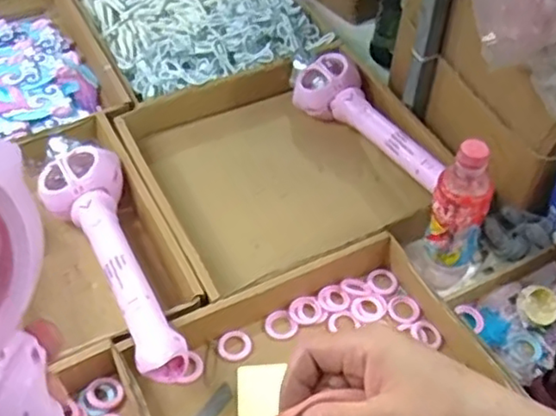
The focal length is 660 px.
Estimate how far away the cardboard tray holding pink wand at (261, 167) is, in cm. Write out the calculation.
Edges: (160, 212), (420, 122)
True size: about 38.0 cm
Apparent size = sqrt((420 - 160)^2 + (212 - 122)^2) = 275 px
Distance = focal length * true size / apparent size = 660 * 38.0 / 275 = 91.2 cm
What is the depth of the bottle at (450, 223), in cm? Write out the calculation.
Edges: (487, 144), (425, 282)
True size: about 17.0 cm
Apparent size = sqrt((487 - 425)^2 + (282 - 144)^2) = 151 px
Distance = focal length * true size / apparent size = 660 * 17.0 / 151 = 74.3 cm
